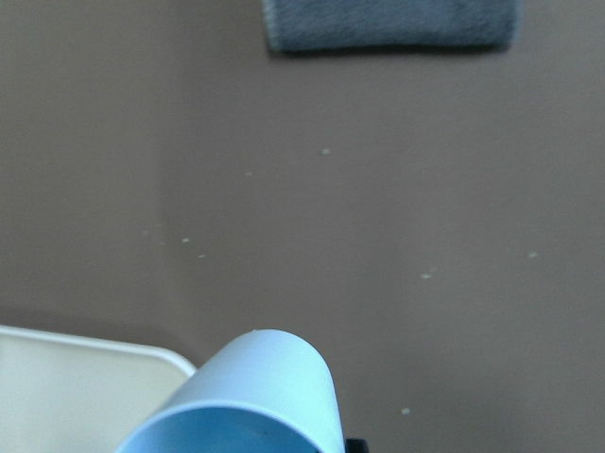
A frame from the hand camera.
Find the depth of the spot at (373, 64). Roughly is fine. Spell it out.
twenty-three centimetres
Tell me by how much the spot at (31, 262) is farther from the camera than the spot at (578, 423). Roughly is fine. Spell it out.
four centimetres
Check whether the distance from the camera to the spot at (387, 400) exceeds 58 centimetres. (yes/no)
no
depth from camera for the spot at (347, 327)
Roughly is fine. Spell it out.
twenty-four centimetres
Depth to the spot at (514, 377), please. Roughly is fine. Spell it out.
twenty-three centimetres
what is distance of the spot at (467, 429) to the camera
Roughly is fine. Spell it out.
twenty-four centimetres
